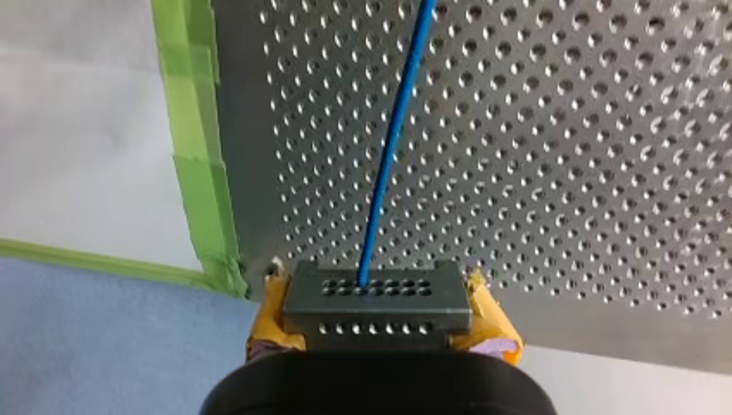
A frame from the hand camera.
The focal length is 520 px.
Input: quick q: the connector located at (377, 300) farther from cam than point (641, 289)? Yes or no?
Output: No
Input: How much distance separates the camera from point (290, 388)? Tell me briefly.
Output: About 3.0in from the camera.
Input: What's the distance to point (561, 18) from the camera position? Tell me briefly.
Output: I'd say 11.8in.
